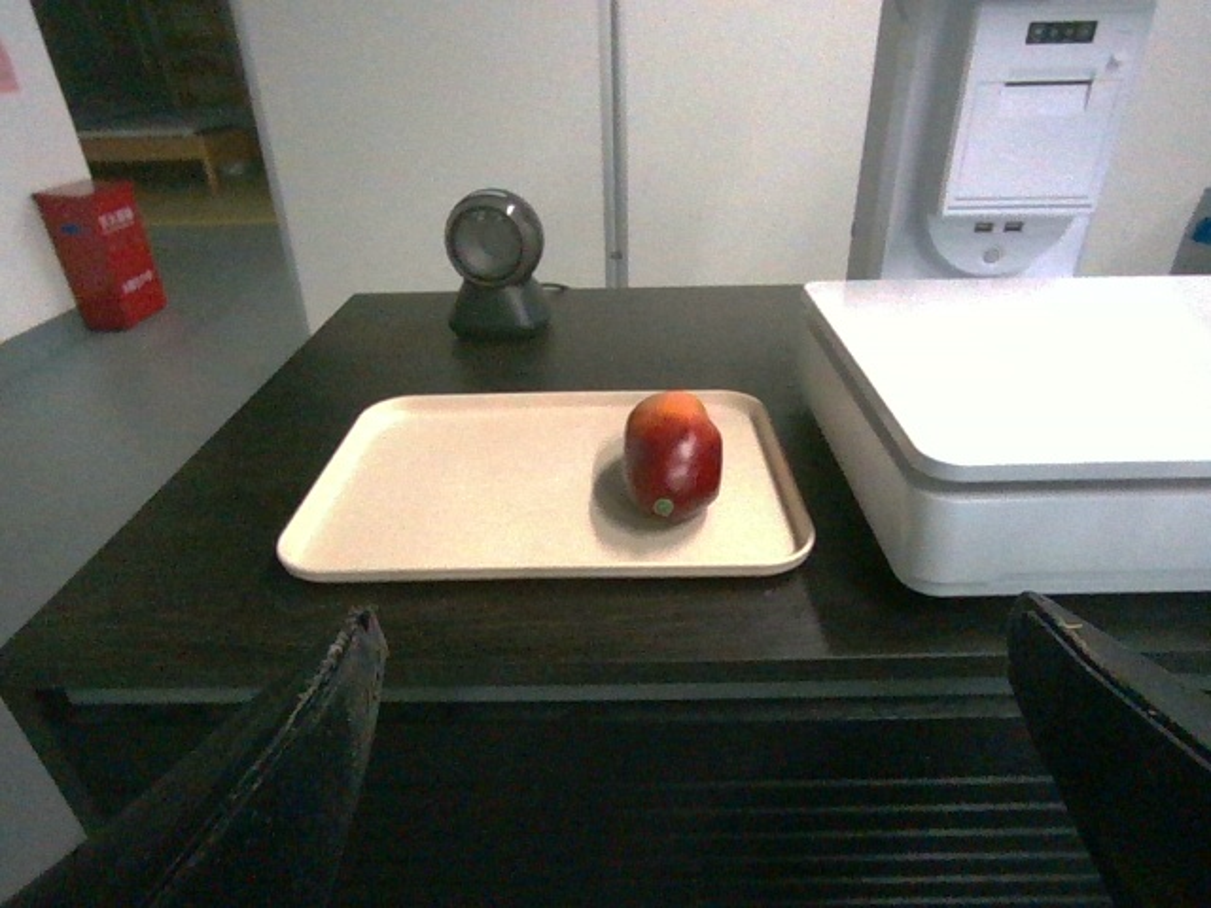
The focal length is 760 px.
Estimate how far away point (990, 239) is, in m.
0.622
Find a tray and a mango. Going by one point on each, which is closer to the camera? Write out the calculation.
Tray: pixel (475, 492), depth ≈ 48.8 cm
Mango: pixel (672, 456), depth ≈ 42.6 cm
Comparison: 42.6 < 48.8
Answer: mango
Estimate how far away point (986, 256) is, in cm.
62.9
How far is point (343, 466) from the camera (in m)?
0.510
